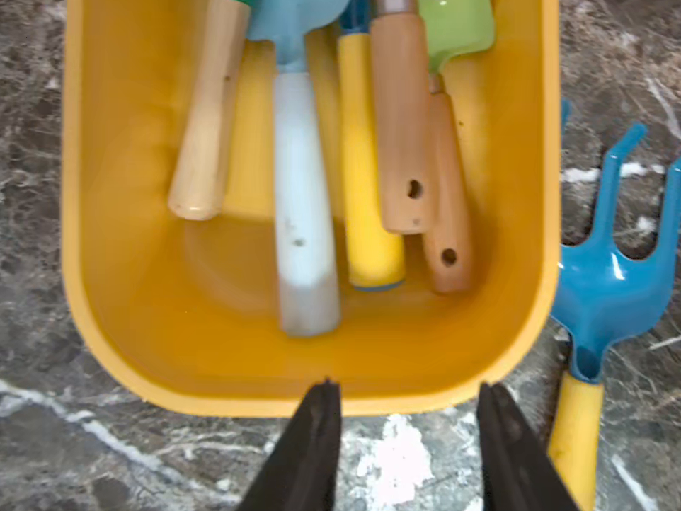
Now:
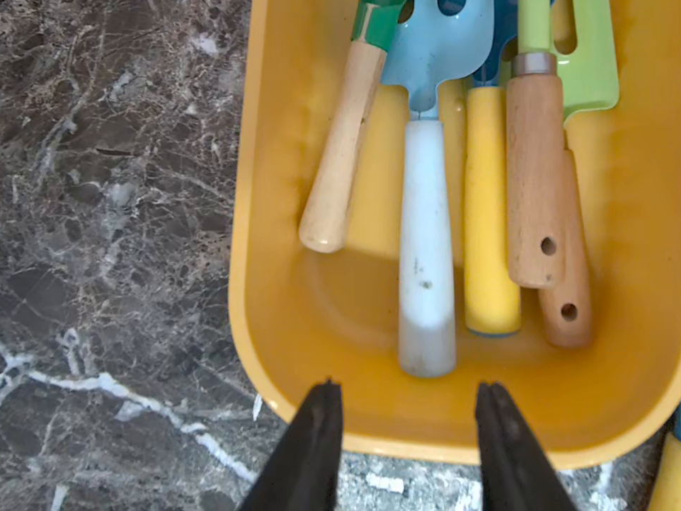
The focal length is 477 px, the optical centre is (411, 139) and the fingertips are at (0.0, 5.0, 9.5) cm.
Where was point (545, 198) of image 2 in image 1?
[410, 141]
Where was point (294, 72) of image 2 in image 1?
[146, 33]
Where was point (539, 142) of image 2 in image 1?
[400, 84]
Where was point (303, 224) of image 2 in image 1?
[171, 193]
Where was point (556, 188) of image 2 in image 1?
[421, 130]
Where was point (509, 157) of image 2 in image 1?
[374, 103]
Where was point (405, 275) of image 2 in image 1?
[279, 235]
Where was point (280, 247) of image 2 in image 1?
[148, 219]
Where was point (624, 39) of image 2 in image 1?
out of view
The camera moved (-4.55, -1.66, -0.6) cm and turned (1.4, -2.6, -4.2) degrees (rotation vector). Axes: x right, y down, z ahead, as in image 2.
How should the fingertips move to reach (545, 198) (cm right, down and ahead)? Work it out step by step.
In image 1: (410, 141)
Lens distortion: small
With the camera's turn undone = (410, 141) rotated by (-1.4, 2.6, 4.2) degrees = (431, 153)
Disparity in x = 431 - 545 = -114 px
Pixels from centre = 431 - 411 = 20 px
Depth = (focal length * move right - pixels from centre * move ahead) / disparity = (477 * (-4.55) - 20 * (-0.6)) / (-114) = (-2170.35 - (-12)) / (-114) = -2158.35 / (-114) = 18.9 cm
Right of the camera = (x - centre x) * depth / focal length = (545 - 411) * 18.9 / 477 = 5.3 cm
Down from the camera = (y - centre y) * depth / focal length = (198 - 139) * 18.9 / 477 = 2.3 cm
Offset = (right, down, depth) - fingertips = (5.3, 2.3, 18.9) - (0.0, 5.0, 9.5) = (5.3, -2.7, 9.4) cm
Would closing now pinch that exact spot? no
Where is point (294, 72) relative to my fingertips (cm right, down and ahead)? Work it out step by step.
In image 1: (146, 33)
Lens distortion: small
With the camera's turn undone = (146, 33) rotated by (-1.4, 2.6, 4.2) degrees = (183, 30)
Disparity in x = 183 - 294 = -111 px
Pixels from centre = 183 - 411 = -228 px
Depth = (focal length * move right - pixels from centre * move ahead) / disparity = (477 * (-4.55) - (-228) * (-0.6)) / (-111) = (-2170.35 - 136.8) / (-111) = -2307.15 / (-111) = 20.8 cm
Right of the camera: about -5.1 cm
Down from the camera: about -2.7 cm
Offset = (right, down, depth) - fingertips = (-5.1, -2.7, 20.8) - (0.0, 5.0, 9.5) = (-5.1, -7.7, 11.3) cm
Would closing now pinch that exact spot? no
